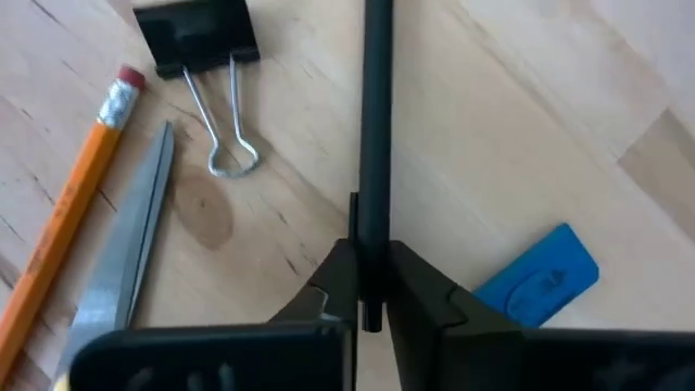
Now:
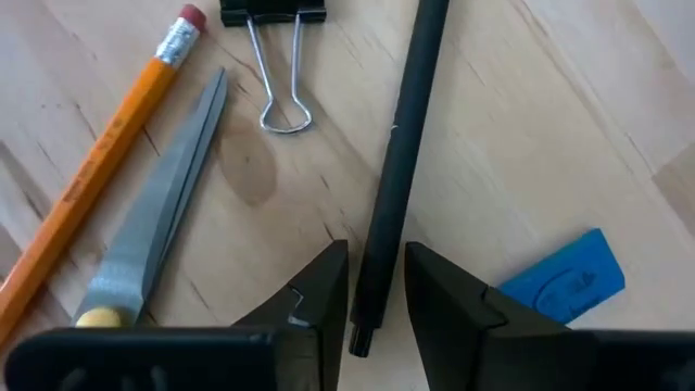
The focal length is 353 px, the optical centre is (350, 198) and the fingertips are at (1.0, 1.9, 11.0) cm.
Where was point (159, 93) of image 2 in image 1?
[107, 155]
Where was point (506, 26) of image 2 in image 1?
[446, 34]
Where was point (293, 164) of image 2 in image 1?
[248, 203]
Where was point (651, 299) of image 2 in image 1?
[628, 290]
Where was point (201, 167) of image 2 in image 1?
[159, 218]
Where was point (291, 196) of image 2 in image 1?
[250, 234]
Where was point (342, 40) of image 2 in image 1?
[281, 74]
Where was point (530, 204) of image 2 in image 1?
[492, 208]
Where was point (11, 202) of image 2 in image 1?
out of view
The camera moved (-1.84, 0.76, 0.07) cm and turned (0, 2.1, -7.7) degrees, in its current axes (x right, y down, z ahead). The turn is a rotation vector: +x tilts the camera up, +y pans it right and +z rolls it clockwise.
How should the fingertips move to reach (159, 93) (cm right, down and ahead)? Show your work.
Match in image 1: (107, 155)
Lens distortion: small
With the camera's turn undone = (107, 155) rotated by (0, -2.1, 7.7) degrees = (96, 120)
Disparity in x = 96 - 159 = -63 px
Pixels from centre = 96 - 350 = -254 px
Depth = (focal length * move right - pixels from centre * move ahead) / disparity = (353 * (-1.84) - (-254) * 0.07) / (-63) = (-649.52 - (-17.78)) / (-63) = -631.74 / (-63) = 10.0 cm
Right of the camera = (x - centre x) * depth / focal length = (159 - 350) * 10.0 / 353 = -5.4 cm
Down from the camera = (y - centre y) * depth / focal length = (93 - 198) * 10.0 / 353 = -3.0 cm
Offset = (right, down, depth) - fingertips = (-5.4, -3.0, 10.0) - (1.0, 1.9, 11.0) = (-6.4, -4.9, -1.0) cm
Between the fingers? no
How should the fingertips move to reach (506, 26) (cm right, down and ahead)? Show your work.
Match in image 1: (446, 34)
Lens distortion: small
With the camera's turn undone = (446, 34) rotated by (0, -2.1, 7.7) degrees = (453, 49)
Disparity in x = 453 - 506 = -53 px
Pixels from centre = 453 - 350 = 103 px
Depth = (focal length * move right - pixels from centre * move ahead) / disparity = (353 * (-1.84) - 103 * 0.07) / (-53) = (-649.52 - 7.21) / (-53) = -656.73 / (-53) = 12.4 cm
Right of the camera = (x - centre x) * depth / focal length = (506 - 350) * 12.4 / 353 = 5.5 cm
Down from the camera = (y - centre y) * depth / focal length = (26 - 198) * 12.4 / 353 = -6.0 cm
Offset = (right, down, depth) - fingertips = (5.5, -6.0, 12.4) - (1.0, 1.9, 11.0) = (4.5, -7.9, 1.4) cm
Between the fingers? no
